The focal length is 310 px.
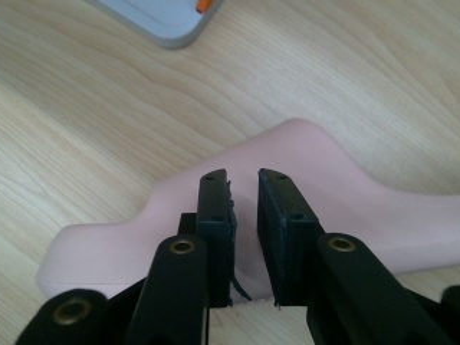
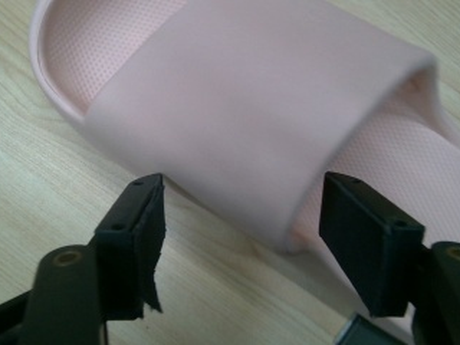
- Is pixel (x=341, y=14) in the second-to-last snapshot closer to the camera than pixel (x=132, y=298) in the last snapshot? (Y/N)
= N
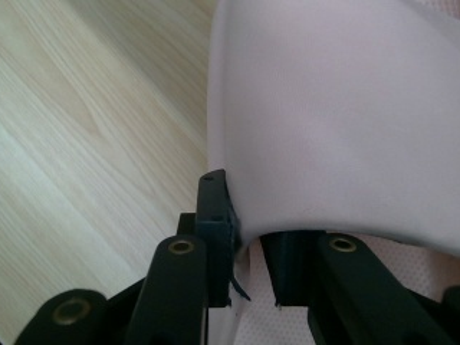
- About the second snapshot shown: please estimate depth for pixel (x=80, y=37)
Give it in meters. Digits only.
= 0.149
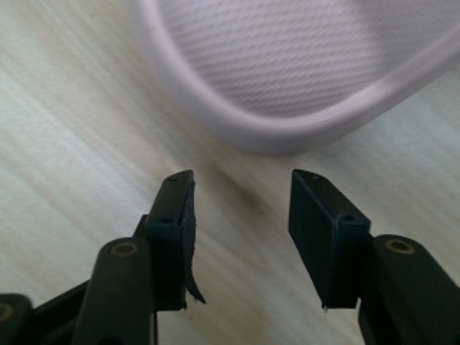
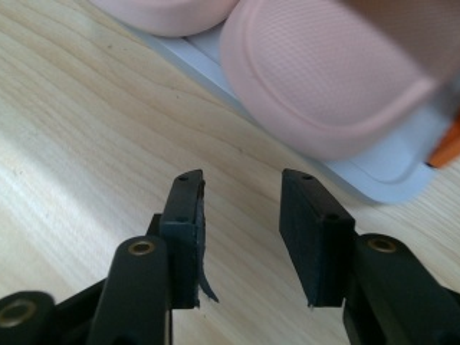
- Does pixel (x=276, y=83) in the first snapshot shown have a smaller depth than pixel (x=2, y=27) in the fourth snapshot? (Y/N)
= N
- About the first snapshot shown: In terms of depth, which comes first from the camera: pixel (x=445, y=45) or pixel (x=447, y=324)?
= pixel (x=447, y=324)
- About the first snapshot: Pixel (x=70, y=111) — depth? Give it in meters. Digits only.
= 0.212
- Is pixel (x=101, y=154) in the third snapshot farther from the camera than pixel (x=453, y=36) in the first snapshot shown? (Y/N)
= N
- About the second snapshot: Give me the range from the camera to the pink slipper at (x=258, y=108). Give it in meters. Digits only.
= 0.132
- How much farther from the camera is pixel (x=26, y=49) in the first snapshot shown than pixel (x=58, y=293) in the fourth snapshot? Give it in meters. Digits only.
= 0.096
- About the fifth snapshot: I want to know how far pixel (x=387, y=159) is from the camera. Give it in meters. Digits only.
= 0.154
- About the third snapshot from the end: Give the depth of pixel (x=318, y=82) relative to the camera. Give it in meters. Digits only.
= 0.089
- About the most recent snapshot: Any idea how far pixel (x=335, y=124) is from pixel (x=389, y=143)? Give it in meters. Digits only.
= 0.048
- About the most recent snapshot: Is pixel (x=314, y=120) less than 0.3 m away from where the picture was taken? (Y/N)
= Y
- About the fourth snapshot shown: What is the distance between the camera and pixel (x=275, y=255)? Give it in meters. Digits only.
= 0.125
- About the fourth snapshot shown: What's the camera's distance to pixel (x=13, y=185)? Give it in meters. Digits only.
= 0.113
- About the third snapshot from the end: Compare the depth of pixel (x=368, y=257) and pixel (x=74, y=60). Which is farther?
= pixel (x=74, y=60)
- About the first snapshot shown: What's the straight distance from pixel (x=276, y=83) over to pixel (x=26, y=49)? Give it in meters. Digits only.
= 0.180
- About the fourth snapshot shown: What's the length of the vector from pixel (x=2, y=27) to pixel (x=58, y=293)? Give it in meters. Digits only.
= 0.101
